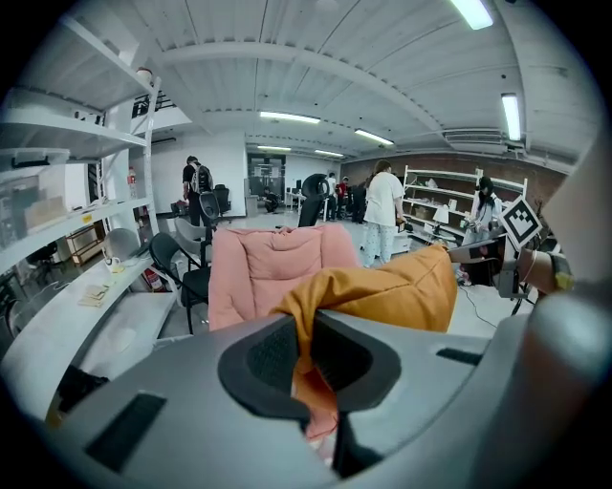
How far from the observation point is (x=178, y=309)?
41.34 inches

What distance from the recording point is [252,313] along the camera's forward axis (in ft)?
1.756

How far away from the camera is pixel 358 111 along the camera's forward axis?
7.911 ft

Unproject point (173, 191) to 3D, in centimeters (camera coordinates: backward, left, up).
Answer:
(-317.4, 372.9, 143.5)

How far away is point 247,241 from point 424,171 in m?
4.516

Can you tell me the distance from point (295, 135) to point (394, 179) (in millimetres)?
4154

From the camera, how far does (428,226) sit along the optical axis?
175.6 cm

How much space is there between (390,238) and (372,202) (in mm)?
548

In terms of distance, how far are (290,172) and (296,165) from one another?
0.381 m

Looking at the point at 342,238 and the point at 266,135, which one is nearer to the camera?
the point at 342,238

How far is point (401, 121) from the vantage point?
7.899ft

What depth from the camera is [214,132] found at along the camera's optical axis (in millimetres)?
3152

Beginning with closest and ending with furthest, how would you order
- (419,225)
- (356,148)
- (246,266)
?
(246,266), (419,225), (356,148)

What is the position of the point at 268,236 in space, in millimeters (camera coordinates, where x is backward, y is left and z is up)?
(-634, 160, 23)

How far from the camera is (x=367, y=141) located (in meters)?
4.116

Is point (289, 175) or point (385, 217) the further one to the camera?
point (289, 175)

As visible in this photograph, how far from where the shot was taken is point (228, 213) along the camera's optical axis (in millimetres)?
4226

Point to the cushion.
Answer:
(382, 291)
